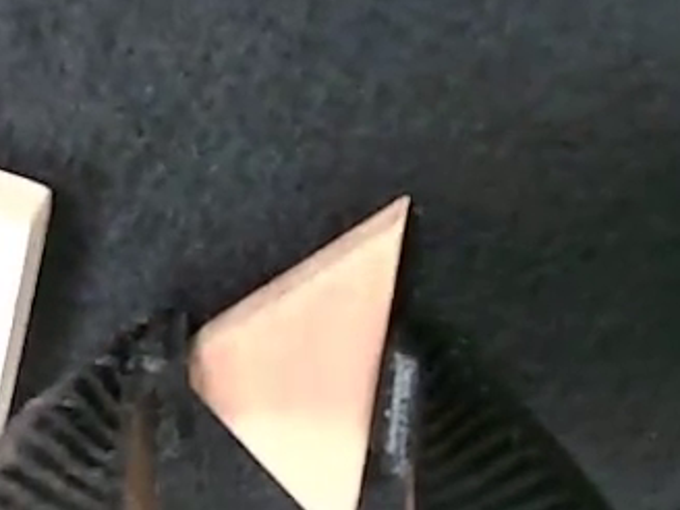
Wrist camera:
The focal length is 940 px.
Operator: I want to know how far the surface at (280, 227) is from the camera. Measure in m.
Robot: Maybe 0.117m.
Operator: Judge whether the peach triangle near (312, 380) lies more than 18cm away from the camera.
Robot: no
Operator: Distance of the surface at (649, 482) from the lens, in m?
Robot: Its depth is about 0.136m.
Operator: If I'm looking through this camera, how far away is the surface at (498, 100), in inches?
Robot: The depth is 4.3in.
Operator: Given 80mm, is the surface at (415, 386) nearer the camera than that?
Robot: no
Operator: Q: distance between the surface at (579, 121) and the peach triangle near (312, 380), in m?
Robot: It comes to 0.046m.
